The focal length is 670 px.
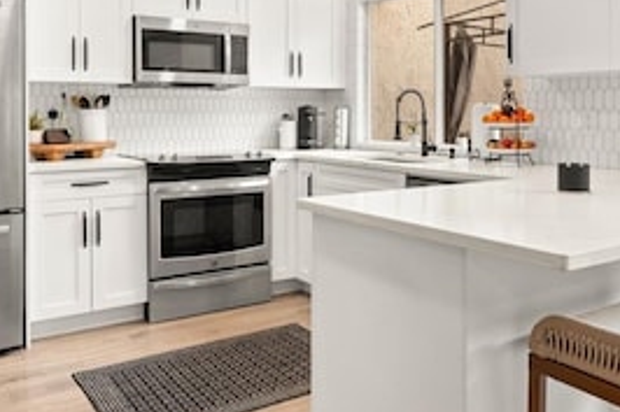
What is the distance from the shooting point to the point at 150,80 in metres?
4.02

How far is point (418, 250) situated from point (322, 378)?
0.62m

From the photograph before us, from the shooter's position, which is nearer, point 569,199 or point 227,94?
point 569,199

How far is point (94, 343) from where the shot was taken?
3591mm

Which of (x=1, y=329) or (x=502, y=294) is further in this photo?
(x=1, y=329)

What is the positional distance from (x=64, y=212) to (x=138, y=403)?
1232 mm

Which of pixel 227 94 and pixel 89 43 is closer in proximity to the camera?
pixel 89 43

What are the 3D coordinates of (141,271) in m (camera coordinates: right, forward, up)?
(-0.94, 3.86, -0.34)

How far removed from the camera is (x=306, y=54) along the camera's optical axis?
4.69 meters

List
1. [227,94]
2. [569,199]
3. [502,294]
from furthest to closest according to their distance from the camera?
[227,94] > [569,199] > [502,294]

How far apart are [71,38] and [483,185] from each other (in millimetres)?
2571

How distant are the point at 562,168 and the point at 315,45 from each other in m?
2.78

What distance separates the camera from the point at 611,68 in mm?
2688

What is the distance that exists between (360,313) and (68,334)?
92.3 inches

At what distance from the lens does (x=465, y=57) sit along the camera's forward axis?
4.14 m

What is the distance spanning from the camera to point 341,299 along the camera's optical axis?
1.98 m

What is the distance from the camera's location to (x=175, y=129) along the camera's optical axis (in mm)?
4575

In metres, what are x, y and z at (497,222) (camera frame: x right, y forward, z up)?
(0.45, 1.61, -0.03)

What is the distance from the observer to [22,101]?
10.7ft

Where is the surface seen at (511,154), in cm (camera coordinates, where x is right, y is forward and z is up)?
(110, 360, 29)

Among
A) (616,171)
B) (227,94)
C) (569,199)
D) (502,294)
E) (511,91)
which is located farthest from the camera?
(227,94)

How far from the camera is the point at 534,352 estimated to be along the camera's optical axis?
159cm

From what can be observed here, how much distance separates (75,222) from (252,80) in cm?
153
